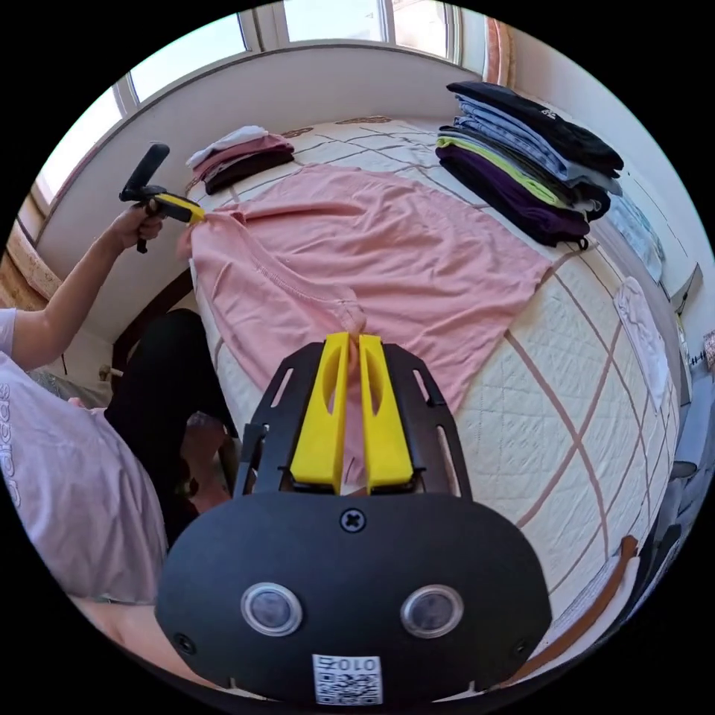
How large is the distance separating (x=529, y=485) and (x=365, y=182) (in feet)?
1.845

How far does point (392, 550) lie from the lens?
0.128ft

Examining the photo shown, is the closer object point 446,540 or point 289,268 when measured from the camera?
point 446,540

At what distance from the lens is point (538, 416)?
180mm

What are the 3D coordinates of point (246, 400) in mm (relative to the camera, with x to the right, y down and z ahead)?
(-127, 40, 216)

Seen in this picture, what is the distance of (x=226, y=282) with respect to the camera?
0.253 metres

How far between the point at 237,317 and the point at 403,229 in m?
0.261

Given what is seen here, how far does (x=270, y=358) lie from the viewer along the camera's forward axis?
0.710ft

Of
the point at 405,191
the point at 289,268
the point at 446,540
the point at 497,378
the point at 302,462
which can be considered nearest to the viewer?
the point at 446,540

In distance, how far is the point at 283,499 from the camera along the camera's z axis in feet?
0.159

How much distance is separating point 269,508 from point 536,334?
0.316 m

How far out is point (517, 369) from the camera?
0.651ft

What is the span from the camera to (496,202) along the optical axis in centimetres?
30.3

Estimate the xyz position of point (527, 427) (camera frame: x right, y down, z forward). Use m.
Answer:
(0.186, 0.068, 0.178)

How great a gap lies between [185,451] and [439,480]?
630 mm

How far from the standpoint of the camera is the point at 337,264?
0.800 ft

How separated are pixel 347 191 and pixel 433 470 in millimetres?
454

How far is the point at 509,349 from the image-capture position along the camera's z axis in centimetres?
20.6

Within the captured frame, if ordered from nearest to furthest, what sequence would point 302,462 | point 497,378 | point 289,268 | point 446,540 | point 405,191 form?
point 446,540
point 302,462
point 497,378
point 289,268
point 405,191

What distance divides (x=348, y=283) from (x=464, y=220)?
10.00 inches

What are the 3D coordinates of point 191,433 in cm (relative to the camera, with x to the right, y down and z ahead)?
(-46.3, 19.0, 44.8)

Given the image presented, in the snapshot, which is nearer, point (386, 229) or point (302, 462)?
point (302, 462)
